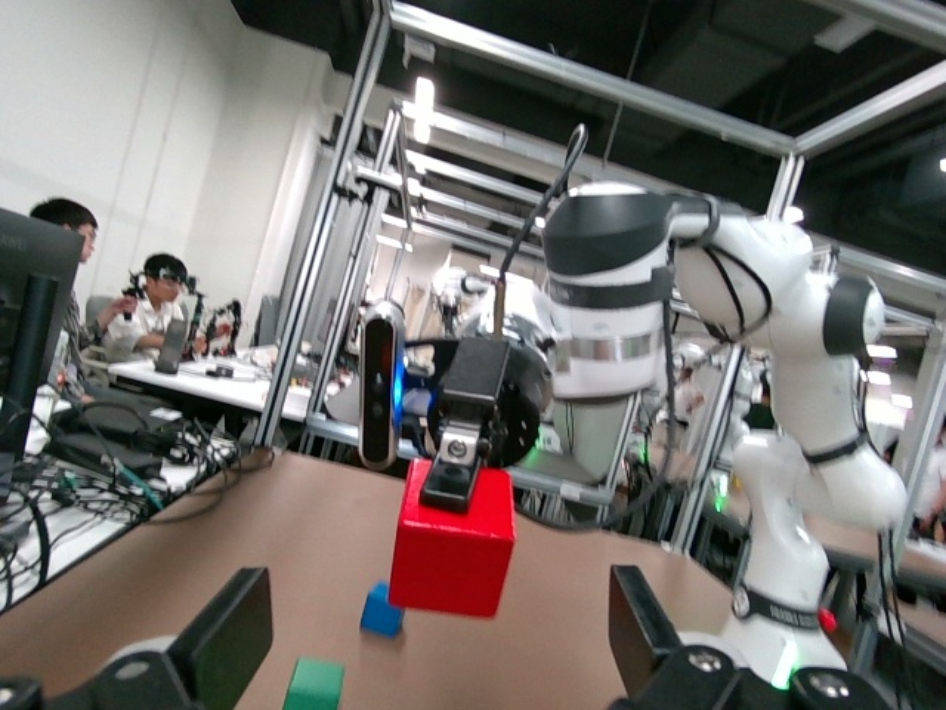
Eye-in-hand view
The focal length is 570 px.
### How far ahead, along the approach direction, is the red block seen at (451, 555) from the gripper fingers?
15.7cm more.

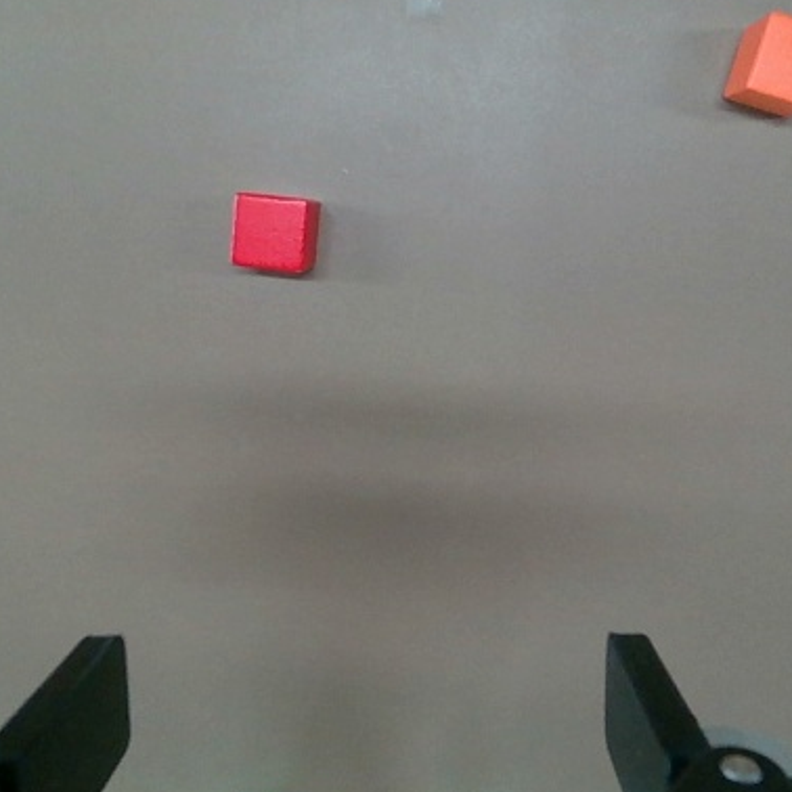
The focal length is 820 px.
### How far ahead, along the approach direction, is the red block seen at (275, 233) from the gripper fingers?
38.8cm more.

